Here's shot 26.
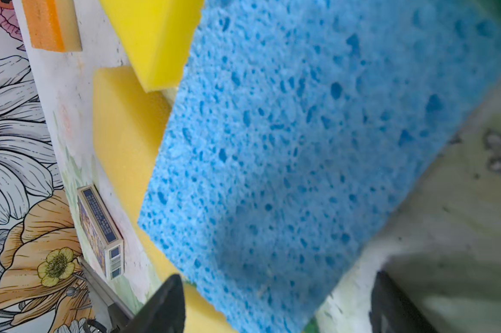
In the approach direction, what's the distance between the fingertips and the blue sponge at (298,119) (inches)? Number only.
0.3
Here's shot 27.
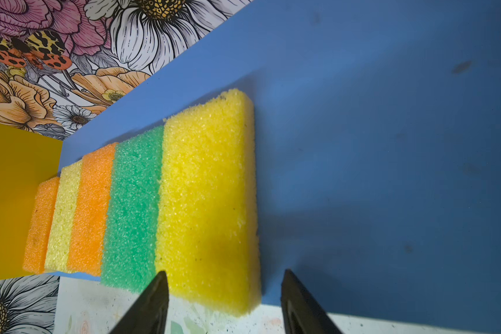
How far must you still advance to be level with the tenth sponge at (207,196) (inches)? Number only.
1.4
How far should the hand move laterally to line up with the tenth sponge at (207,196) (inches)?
0.3 left
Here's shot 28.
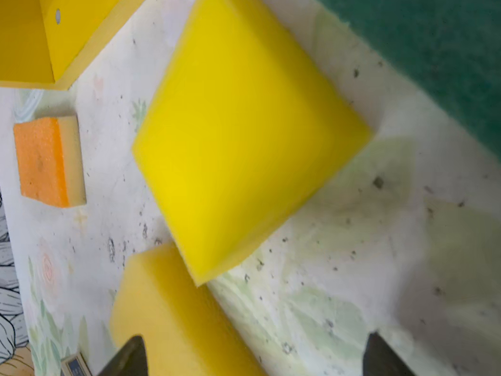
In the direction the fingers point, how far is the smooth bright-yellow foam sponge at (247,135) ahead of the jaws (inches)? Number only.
1.3
